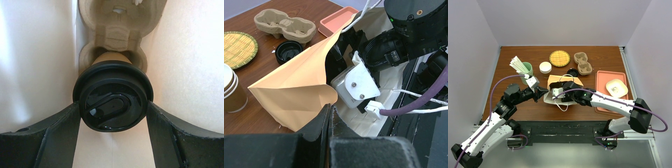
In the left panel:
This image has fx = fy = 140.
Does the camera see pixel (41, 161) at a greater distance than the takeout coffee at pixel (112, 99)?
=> No.
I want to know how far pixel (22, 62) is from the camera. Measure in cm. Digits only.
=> 18.7
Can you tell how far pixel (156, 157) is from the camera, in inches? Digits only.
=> 4.4
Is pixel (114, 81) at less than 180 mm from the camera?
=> Yes.
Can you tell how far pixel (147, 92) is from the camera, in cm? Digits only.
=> 14.4
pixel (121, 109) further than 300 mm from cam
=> No.
